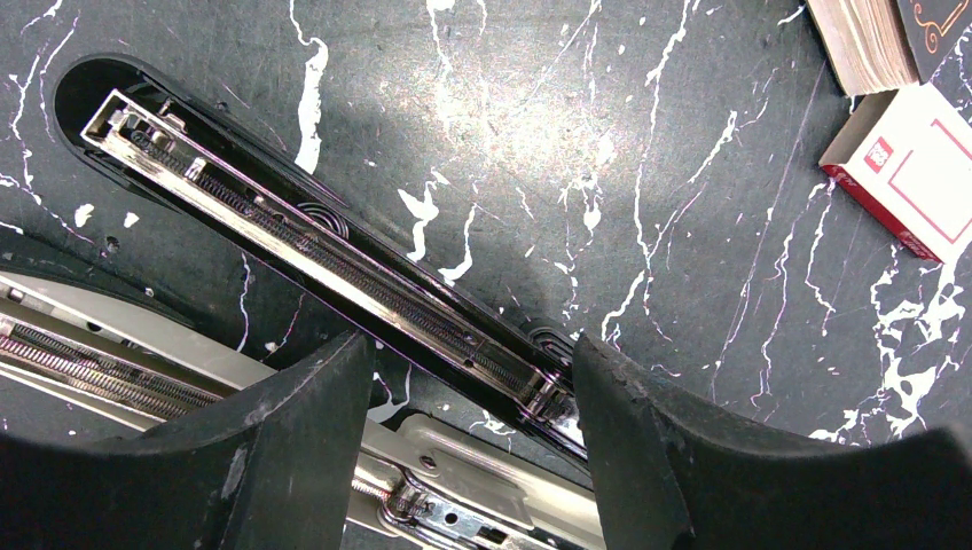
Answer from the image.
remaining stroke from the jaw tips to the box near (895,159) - 5.9 cm
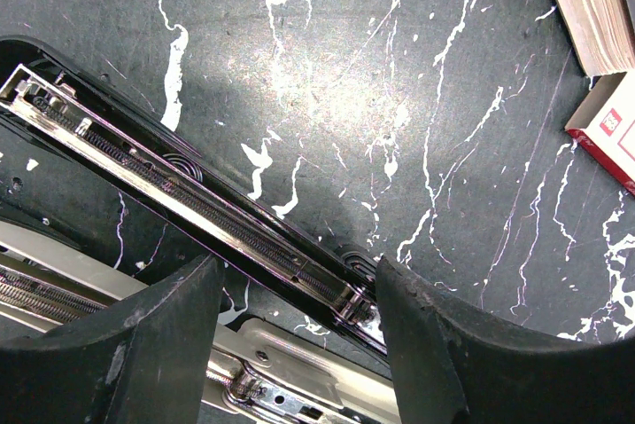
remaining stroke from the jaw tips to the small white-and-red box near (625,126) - 5.8 cm
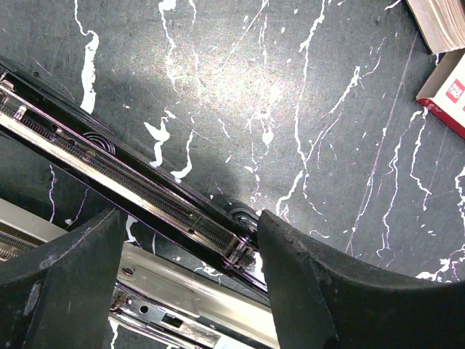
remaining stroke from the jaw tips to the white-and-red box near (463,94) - 5.7 cm
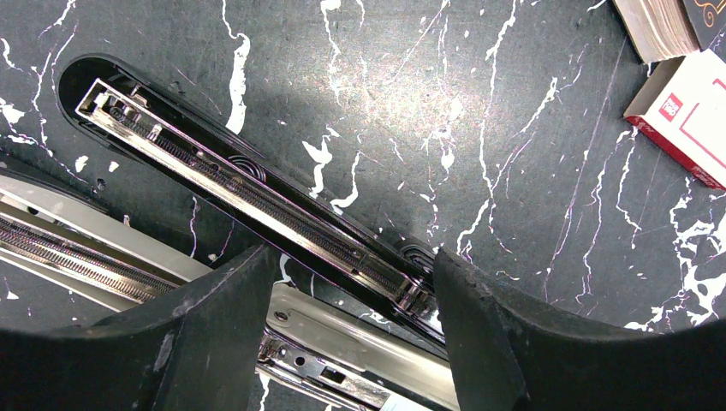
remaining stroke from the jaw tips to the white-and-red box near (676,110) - 5.6 cm
